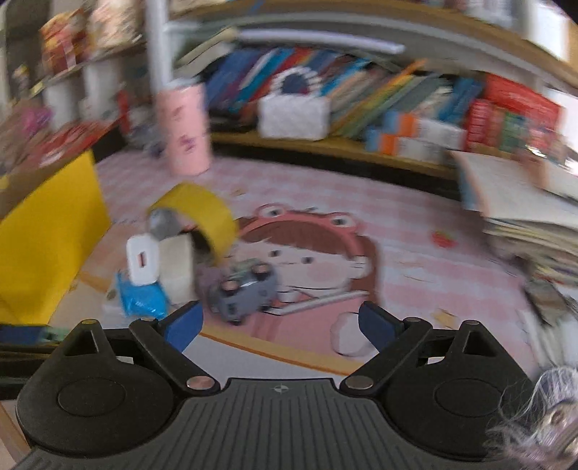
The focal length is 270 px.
* **estimated depth of point (x=392, y=330):** 9.2 cm
* **point (x=302, y=179)/point (x=96, y=122) closer to camera:** point (x=302, y=179)
* **point (x=392, y=330)–point (x=468, y=129) distance:** 50.1 cm
* **point (x=468, y=129) depth (from camera):** 39.0 cm
* **closer to camera (point (x=371, y=178) vs point (x=431, y=225)):** point (x=431, y=225)
